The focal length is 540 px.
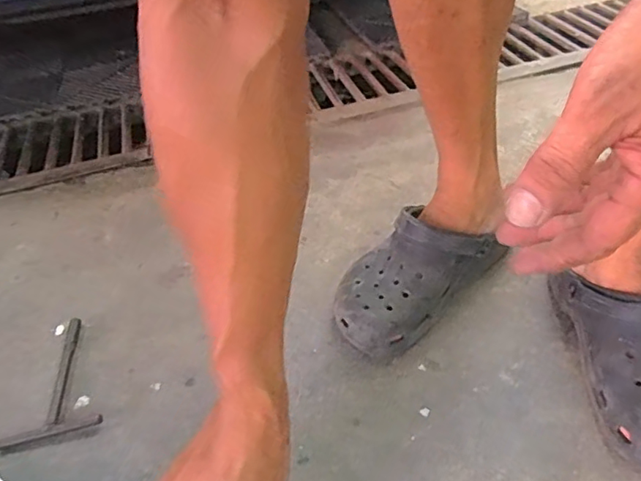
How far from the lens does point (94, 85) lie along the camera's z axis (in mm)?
1203

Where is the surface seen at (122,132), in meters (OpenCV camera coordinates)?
(-0.382, -0.208, 1.072)

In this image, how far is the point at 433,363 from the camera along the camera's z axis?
20.65 inches

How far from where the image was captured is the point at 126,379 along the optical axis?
22.07 inches

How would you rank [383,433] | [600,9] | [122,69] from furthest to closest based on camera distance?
[600,9] > [122,69] > [383,433]

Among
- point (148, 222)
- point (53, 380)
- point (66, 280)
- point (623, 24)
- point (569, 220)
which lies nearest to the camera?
point (623, 24)

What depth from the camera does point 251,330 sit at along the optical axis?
0.317 metres

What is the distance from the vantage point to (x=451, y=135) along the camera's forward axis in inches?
20.37

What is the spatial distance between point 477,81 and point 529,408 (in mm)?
298

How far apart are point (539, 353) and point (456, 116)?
0.807 ft

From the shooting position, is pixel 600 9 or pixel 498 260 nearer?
pixel 498 260

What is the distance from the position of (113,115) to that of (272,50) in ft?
3.187

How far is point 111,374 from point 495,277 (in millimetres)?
433

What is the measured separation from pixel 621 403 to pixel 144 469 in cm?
41.3

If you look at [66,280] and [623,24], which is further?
[66,280]

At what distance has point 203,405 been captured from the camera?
518 mm

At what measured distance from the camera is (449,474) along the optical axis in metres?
0.433

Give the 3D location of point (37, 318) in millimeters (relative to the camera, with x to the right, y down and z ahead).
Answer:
(-331, 92, 646)

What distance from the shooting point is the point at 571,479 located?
420 millimetres

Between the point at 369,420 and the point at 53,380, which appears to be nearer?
the point at 369,420

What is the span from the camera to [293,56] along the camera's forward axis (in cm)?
28.0

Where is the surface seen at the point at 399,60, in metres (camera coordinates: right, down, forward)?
(0.189, -0.423, 1.268)

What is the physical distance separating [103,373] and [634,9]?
1.811ft
